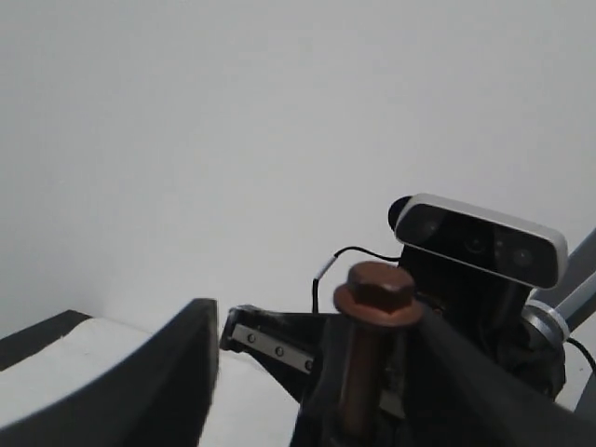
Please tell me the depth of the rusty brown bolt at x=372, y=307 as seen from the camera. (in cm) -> about 9.8cm
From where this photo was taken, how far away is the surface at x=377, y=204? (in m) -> about 0.687m
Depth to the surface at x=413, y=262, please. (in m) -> about 0.225m
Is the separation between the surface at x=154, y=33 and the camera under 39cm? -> no
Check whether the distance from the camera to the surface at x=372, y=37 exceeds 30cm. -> yes
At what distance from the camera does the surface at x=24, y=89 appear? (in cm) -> about 77.1cm
